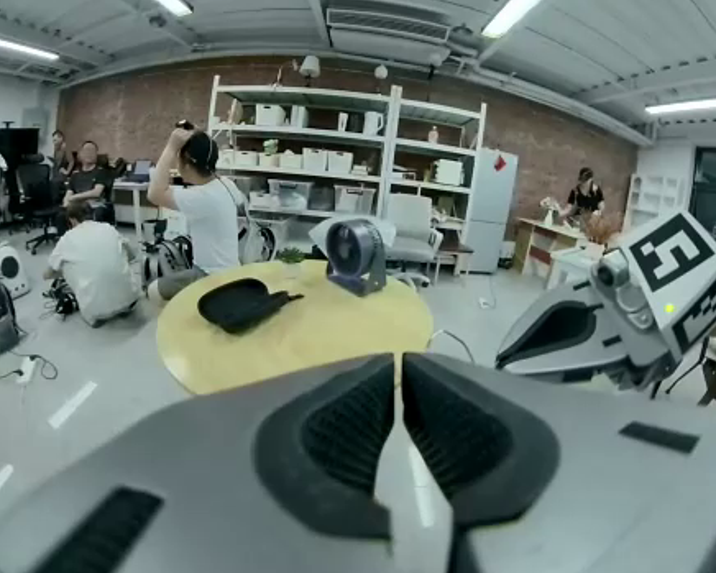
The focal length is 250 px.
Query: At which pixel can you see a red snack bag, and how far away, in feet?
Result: No red snack bag in view.
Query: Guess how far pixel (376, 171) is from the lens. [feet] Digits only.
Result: 8.9
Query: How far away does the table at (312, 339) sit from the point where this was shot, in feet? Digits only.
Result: 1.5
